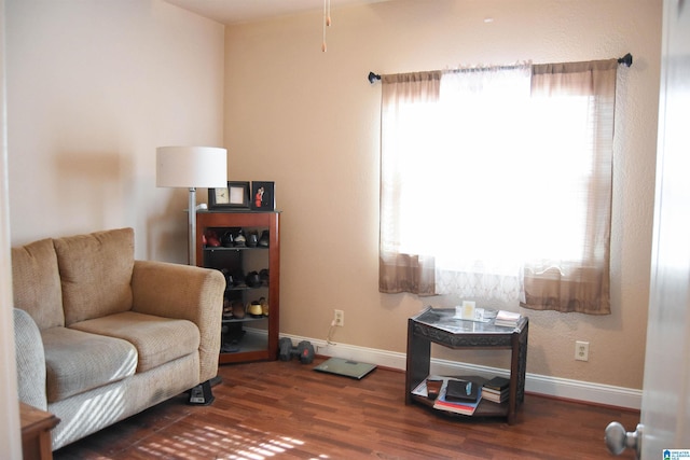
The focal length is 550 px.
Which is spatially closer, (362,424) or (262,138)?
(362,424)

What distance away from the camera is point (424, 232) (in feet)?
12.0

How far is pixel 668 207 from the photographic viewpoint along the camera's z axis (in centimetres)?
72

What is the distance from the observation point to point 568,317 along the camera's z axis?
333cm

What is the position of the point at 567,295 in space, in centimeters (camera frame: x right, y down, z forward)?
(132, 39, 328)

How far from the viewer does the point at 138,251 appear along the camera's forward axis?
3.80 meters

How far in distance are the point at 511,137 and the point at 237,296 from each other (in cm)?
234

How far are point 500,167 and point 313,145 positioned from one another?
4.56 ft

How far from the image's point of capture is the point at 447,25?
3547mm

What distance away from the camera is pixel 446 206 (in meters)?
3.57

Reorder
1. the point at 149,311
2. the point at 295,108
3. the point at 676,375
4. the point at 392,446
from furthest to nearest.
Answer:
1. the point at 295,108
2. the point at 149,311
3. the point at 392,446
4. the point at 676,375

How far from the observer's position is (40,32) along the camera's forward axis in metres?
3.11

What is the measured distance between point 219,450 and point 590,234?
7.68 feet

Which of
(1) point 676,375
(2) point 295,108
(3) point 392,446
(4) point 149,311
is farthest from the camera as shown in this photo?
(2) point 295,108

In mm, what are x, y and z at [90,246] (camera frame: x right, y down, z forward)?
(-1473, 93, 3197)

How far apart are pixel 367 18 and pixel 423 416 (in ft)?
8.57

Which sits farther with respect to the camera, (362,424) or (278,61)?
(278,61)

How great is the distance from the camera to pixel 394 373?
3816 millimetres

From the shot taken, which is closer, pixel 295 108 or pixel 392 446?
pixel 392 446

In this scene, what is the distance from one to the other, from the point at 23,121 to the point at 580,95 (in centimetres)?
313

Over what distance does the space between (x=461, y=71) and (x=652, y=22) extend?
106 cm

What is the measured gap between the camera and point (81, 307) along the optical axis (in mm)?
3100

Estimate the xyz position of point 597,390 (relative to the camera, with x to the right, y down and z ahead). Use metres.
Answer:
(1.51, 0.96, 3.30)
